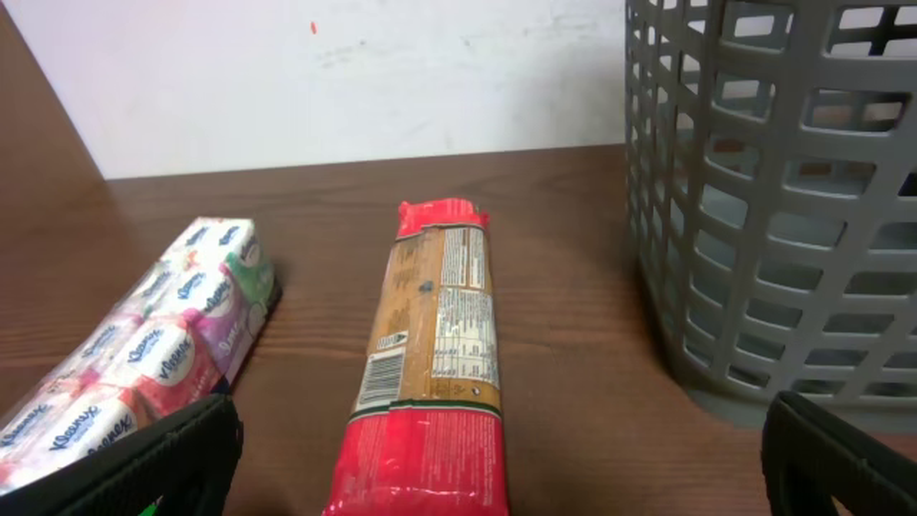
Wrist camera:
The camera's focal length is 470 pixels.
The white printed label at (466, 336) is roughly 4.0 cm across.
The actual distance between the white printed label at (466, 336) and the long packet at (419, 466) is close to 9.1 cm.
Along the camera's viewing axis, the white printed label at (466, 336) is 30.1 cm out.
